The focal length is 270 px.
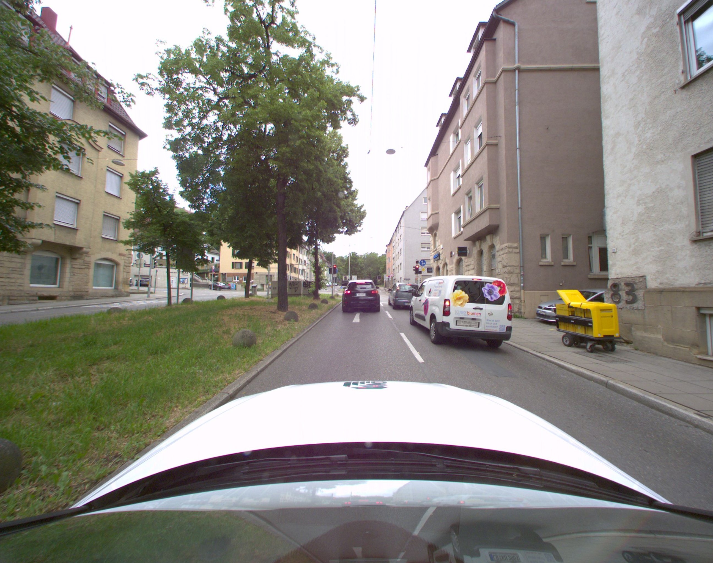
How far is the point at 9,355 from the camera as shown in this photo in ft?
13.4

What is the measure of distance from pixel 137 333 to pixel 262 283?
49725 mm

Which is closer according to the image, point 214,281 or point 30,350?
point 30,350

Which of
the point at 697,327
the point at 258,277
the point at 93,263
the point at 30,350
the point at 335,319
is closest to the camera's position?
the point at 30,350

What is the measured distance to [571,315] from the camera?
6902 millimetres

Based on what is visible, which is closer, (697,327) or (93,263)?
(697,327)

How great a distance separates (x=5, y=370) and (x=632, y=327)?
38.3ft

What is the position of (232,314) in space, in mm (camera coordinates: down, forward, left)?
(1194, 9221, 4447)

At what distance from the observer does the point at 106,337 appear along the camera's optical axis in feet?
17.4

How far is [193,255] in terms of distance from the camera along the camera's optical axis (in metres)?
11.3

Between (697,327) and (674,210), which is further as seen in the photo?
(674,210)

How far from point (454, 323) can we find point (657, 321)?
4.35 metres

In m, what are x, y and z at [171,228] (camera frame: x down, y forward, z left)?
(-2.28, 12.07, 8.61)

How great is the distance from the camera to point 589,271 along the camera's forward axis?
12107 mm

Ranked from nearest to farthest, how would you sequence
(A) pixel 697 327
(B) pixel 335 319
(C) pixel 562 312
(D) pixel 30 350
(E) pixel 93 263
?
(D) pixel 30 350 → (A) pixel 697 327 → (C) pixel 562 312 → (B) pixel 335 319 → (E) pixel 93 263

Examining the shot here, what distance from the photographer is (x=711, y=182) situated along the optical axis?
5.12 meters

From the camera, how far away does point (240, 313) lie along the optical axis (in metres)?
9.51

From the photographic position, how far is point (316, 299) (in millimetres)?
18904

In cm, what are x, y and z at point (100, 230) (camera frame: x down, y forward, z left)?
(-336, 1850, 1810)

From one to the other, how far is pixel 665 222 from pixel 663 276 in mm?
1160

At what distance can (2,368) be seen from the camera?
3.65 m

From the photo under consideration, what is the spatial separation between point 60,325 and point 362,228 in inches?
565

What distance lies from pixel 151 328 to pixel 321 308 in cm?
775
